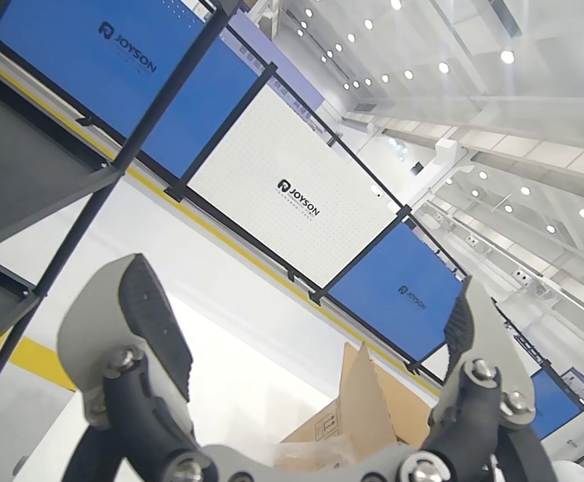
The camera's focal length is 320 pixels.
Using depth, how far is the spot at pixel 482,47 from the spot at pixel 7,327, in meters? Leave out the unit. 8.35
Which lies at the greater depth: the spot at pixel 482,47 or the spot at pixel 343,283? spot at pixel 482,47
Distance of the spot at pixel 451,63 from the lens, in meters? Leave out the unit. 7.21
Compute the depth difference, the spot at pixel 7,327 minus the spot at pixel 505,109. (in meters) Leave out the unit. -6.28
